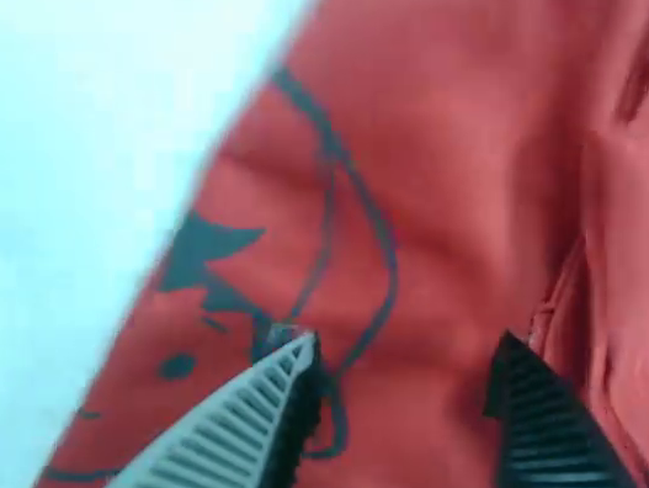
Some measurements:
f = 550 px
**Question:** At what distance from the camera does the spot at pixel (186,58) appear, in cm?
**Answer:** 13.7 cm

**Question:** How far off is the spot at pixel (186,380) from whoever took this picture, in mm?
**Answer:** 144 mm

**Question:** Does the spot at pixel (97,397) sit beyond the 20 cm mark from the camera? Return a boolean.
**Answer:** false

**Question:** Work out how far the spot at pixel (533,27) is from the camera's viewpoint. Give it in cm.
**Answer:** 12.2 cm

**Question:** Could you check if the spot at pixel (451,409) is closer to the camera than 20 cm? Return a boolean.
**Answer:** true

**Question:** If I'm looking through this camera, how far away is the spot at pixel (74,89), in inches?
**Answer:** 5.6 in

